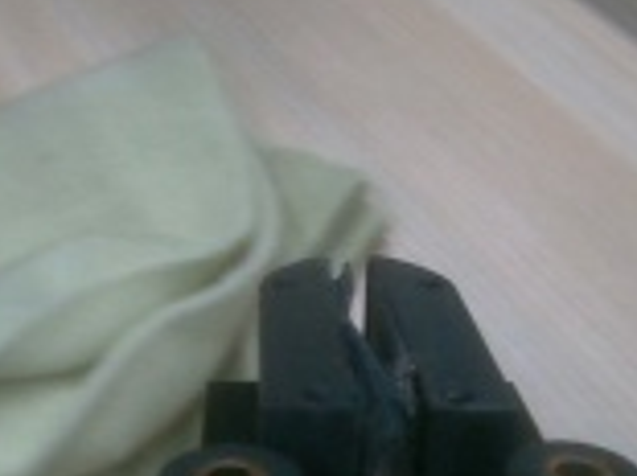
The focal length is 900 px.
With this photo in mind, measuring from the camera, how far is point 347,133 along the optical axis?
20.6cm

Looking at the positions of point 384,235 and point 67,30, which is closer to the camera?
point 384,235

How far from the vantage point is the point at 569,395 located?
0.166 m

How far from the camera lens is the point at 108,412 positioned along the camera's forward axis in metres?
0.152

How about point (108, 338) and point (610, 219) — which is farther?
point (610, 219)

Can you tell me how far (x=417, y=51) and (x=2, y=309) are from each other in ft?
0.384

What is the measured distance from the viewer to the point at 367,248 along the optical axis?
0.187 meters

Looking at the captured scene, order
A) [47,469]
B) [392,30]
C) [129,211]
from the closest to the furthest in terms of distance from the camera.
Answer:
[47,469] → [129,211] → [392,30]

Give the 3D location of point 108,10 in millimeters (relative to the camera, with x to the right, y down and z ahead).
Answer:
(-56, -61, 237)

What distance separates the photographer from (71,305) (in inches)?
6.24

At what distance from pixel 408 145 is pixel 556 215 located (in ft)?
0.118

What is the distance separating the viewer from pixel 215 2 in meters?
0.236

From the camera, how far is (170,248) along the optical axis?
0.167m

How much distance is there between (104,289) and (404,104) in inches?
3.44

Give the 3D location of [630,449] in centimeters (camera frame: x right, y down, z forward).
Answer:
(5.5, 3.7, 15.9)

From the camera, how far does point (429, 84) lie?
0.701 feet

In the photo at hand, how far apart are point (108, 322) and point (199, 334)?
0.055 feet

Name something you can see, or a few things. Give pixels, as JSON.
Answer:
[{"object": "cloth", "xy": [76, 252]}]
